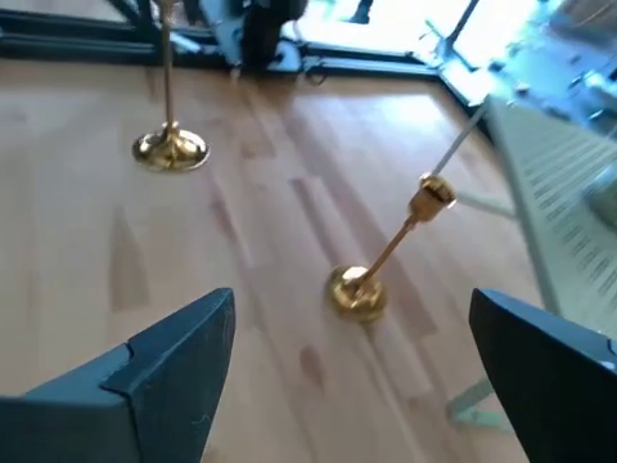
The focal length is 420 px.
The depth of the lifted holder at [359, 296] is 41.7 centimetres.
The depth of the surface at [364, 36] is 80.3 centimetres.
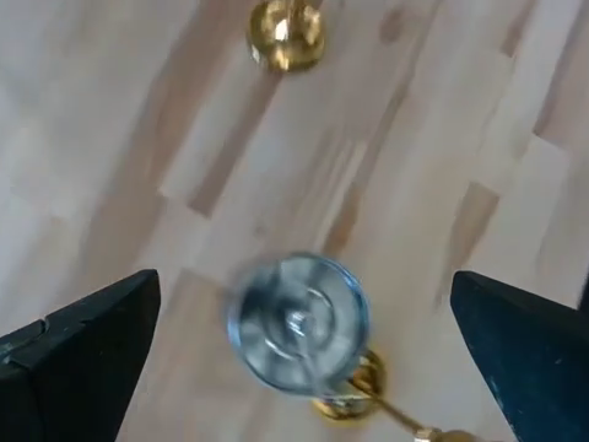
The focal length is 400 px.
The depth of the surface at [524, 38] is 39.2 centimetres.
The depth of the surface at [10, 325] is 25.5 centimetres.
